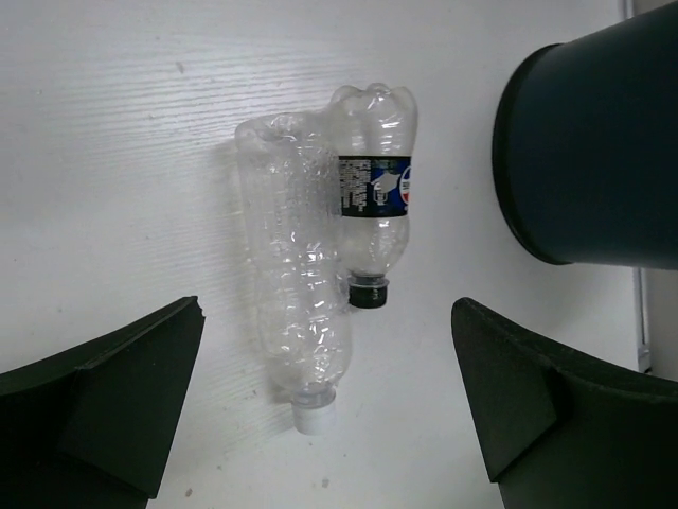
Operator: depth from camera for the blue label
Measure in millimeters. Just the number.
Robot: 272
Operator: Please say whether the blue label lies to the right of the robot's hand. Yes or no?
Robot: yes
Operator: Do we move right or left to line up with the bottle at (288,163)?
Robot: left
